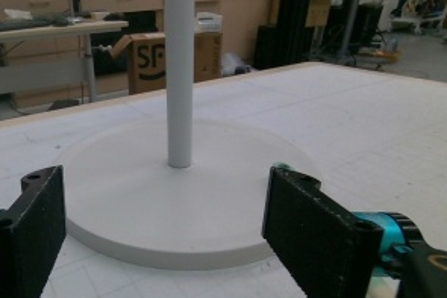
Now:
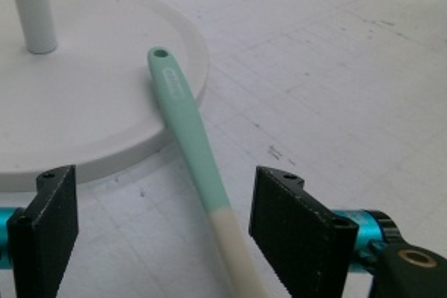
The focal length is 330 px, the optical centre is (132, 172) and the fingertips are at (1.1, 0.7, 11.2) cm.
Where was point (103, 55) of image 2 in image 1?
[229, 169]
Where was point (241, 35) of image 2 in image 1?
[335, 154]
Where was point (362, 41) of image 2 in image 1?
out of view
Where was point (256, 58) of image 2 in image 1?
[356, 171]
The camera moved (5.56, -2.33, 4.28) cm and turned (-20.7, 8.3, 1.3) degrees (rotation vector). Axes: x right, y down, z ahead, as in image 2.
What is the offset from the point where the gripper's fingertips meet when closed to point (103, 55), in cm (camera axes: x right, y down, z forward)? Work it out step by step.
Match in image 1: (229, 169)
Lens distortion: small
Corrected for the turn = (229, 169) rotated by (20.7, -8.3, -1.3) degrees = (182, 44)
Disparity in x = 182 - 103 = 79 px
Pixels from centre = 182 - 132 = 50 px
Depth = (focal length * move right - pixels from centre * move ahead) / disparity = (330 * 5.56 - 50 * 4.28) / 79 = (1834.8 - 214) / 79 = 1620.8 / 79 = 20.5 cm
Right of the camera = (x - centre x) * depth / focal length = (103 - 132) * 20.5 / 330 = -1.8 cm
Down from the camera = (y - centre y) * depth / focal length = (55 - 172) * 20.5 / 330 = -7.3 cm
Offset = (right, down, depth) - fingertips = (-1.8, -7.3, 20.5) - (1.1, 0.7, 11.2) = (-2.9, -8.0, 9.3) cm
Would closing now pinch that exact spot? no
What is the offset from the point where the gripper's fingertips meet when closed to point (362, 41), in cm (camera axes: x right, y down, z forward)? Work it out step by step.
Match in image 1: out of view, so can't triangulate
Estimated depth ≈ 24.7 cm
Right of the camera ≈ 17.5 cm
Down from the camera ≈ -10.0 cm
Offset = (right, down, depth) - fingertips = (17.5, -10.0, 24.7) - (1.1, 0.7, 11.2) = (16.4, -10.7, 13.5) cm
Would closing now pinch that exact spot? no
